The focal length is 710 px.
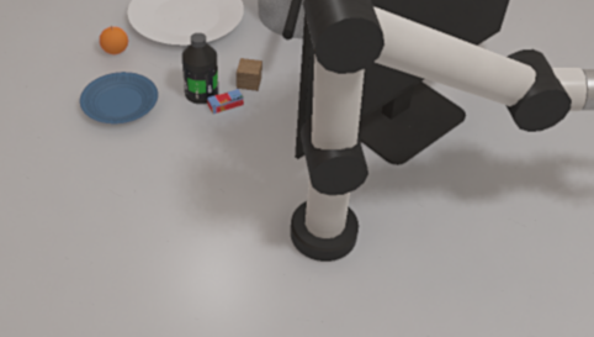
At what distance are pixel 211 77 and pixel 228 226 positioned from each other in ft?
1.043

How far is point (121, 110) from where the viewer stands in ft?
4.477

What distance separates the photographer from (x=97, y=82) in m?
1.400

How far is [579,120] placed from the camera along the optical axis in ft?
4.641

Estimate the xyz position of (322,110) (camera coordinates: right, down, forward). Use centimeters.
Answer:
(3.4, -7.8, 94.8)

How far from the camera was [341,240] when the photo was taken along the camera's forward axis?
1145mm

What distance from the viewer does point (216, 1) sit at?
1617 millimetres

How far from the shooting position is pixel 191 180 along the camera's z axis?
1.259 m

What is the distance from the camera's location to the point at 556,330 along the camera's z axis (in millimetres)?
1095

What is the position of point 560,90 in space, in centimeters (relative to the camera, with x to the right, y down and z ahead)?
(37.4, -11.1, 100.9)

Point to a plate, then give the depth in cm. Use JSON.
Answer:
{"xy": [118, 98], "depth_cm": 138.8}

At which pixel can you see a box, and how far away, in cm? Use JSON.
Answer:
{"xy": [226, 101], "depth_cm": 136.9}

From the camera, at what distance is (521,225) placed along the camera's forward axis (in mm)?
1228

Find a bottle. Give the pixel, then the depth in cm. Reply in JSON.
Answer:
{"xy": [200, 69], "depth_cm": 132.7}
